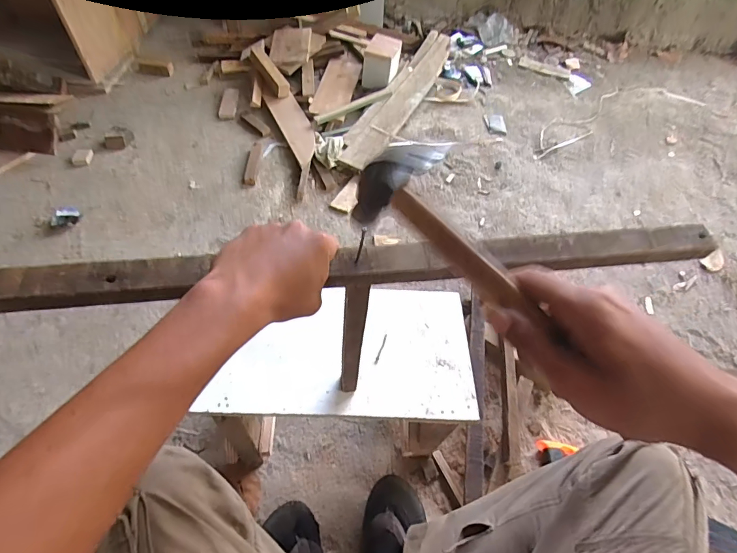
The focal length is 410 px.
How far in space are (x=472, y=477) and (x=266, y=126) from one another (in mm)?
1161

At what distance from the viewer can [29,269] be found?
1.074ft

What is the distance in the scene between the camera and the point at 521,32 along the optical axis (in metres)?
1.879

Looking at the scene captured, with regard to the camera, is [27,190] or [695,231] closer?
[695,231]

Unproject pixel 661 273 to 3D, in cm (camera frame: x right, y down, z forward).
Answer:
(79.4, -0.8, 111.4)

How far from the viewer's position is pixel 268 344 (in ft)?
2.111

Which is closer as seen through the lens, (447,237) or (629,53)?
(447,237)

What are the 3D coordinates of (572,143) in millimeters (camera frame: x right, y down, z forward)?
(720, -469, 1450)

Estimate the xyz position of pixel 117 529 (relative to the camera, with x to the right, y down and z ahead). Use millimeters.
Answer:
(-195, 196, 319)

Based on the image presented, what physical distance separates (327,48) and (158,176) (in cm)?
88.0

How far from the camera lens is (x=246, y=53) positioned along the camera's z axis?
152.6 centimetres

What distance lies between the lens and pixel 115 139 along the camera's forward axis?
1243 millimetres

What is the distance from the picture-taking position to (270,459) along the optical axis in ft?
2.576

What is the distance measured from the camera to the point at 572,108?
1.585 metres

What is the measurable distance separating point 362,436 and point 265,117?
1.055 metres

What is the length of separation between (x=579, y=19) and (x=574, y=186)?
1082 mm

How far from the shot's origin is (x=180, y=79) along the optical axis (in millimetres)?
1508

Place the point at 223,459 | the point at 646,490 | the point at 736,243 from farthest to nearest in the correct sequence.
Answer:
the point at 736,243
the point at 223,459
the point at 646,490

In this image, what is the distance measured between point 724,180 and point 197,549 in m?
1.767

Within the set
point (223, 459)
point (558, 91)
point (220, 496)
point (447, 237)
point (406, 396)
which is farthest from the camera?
point (558, 91)

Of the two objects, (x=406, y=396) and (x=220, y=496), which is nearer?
(x=220, y=496)

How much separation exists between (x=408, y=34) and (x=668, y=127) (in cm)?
111.2

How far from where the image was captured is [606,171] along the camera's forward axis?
136.7 cm
